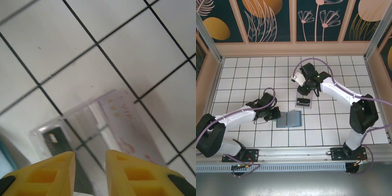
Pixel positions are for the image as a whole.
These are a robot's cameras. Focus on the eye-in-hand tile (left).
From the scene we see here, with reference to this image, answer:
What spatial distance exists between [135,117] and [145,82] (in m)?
0.10

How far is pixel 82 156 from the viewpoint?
0.22 meters

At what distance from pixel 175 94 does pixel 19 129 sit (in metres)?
0.23

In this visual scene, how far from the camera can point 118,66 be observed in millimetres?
234

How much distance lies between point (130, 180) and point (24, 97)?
18.4cm

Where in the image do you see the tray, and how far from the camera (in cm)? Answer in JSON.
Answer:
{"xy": [79, 114], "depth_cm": 22.1}

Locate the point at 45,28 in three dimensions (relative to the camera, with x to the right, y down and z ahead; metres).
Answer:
(-0.074, -0.097, 0.220)

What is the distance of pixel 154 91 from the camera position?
0.790 ft

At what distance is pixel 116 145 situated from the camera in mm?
226

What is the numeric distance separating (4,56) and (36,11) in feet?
0.26

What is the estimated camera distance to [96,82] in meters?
0.23

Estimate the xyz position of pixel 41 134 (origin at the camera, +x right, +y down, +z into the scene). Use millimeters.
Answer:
(-75, 50, 211)

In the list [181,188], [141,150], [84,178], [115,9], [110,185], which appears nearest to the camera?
[181,188]

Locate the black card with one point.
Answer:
(56, 141)

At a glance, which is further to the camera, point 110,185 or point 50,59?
point 50,59

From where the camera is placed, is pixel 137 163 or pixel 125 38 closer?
pixel 137 163

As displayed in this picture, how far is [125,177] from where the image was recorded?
0.06 metres

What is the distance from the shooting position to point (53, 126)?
8.41 inches

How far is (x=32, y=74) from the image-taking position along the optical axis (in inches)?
8.43
